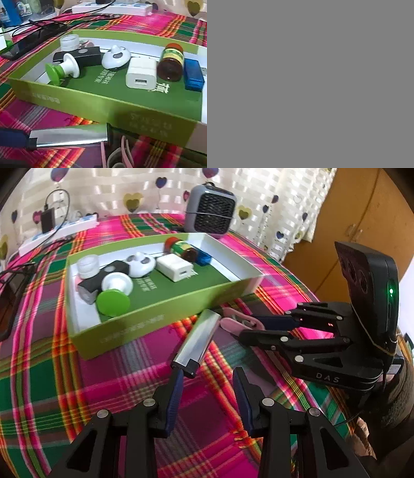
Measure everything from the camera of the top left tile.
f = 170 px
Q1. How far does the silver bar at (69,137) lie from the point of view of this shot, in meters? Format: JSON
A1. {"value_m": 0.14}

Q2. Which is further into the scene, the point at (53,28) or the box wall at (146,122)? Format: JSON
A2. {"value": "point at (53,28)"}

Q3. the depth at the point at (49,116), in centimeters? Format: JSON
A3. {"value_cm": 17}

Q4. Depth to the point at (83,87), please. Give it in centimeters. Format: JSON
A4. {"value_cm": 20}

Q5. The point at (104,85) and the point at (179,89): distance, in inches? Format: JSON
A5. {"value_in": 3}

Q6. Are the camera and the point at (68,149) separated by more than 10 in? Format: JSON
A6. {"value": false}

